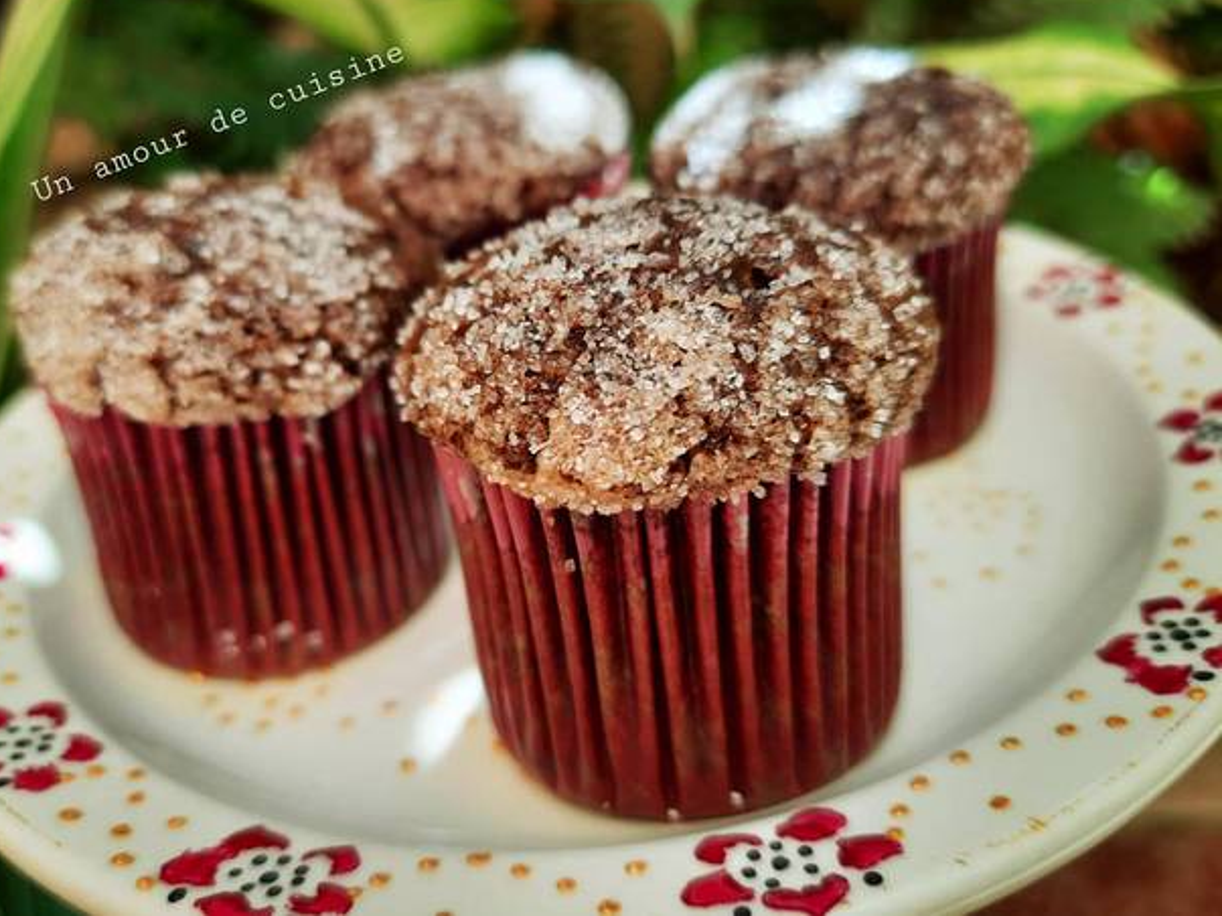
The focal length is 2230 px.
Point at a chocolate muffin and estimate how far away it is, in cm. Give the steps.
Position in the image: (675, 493)
Edge pixels: (651, 201), (706, 809)
Span in the image = √((706 - 651)² + (809 - 201)²) = 610 px
Actual span ≈ 7.5 cm
Distance from the camera = focal length · actual span / span in the image = 2230 · 7.5 / 610 = 27.4 cm
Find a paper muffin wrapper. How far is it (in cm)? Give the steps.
Position in the image: (690, 637)
Edge pixels: (479, 641), (900, 629)
Span in the image = √((900 - 479)² + (641 - 629)²) = 421 px
Actual span ≈ 5.3 cm
Distance from the camera = focal length · actual span / span in the image = 2230 · 5.3 / 421 = 28.1 cm
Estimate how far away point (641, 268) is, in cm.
27.6
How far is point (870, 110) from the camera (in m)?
0.341
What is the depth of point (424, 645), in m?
0.330
